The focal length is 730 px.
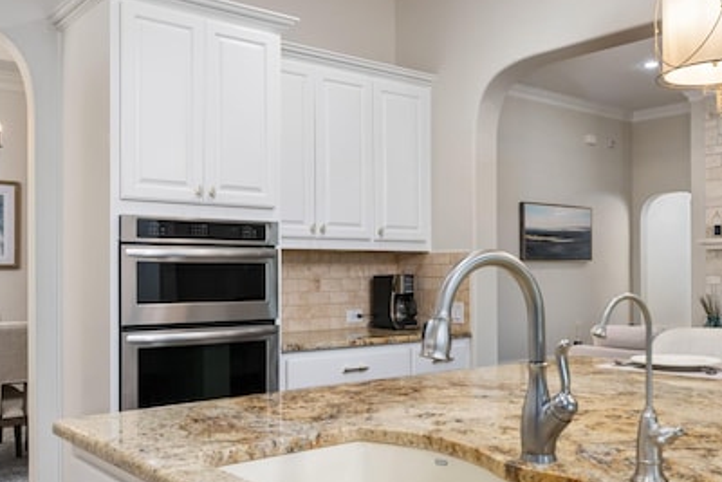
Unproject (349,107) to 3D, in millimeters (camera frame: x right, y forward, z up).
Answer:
(-68, 4034, 728)

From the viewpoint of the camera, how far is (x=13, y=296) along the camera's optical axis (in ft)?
19.4

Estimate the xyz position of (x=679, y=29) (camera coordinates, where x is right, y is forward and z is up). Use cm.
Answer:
(101, 241, 67)

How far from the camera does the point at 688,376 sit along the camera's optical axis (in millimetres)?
2180

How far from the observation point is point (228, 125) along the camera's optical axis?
3.25 m

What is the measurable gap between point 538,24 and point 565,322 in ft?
14.4

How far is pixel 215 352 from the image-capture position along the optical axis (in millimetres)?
3125

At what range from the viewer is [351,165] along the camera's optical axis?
13.2 ft

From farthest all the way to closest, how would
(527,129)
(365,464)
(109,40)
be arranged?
1. (527,129)
2. (109,40)
3. (365,464)

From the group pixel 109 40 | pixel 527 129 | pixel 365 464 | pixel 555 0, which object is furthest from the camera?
pixel 527 129

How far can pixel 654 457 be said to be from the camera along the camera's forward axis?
1.10 m

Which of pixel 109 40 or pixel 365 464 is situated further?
pixel 109 40

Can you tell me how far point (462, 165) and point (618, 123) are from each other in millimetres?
4882

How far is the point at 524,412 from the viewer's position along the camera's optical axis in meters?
1.24

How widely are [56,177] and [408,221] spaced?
1946 mm

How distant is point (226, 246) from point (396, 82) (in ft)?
5.30

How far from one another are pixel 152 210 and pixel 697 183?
6.36 metres

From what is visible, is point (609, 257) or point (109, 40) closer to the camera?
point (109, 40)

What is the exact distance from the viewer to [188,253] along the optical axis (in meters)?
3.06

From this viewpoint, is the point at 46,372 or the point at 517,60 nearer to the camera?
the point at 46,372

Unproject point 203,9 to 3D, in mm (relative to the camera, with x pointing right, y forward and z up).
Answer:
(-686, 3184, 997)

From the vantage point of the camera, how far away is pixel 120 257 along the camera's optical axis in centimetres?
289

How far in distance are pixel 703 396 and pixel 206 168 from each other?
2125mm
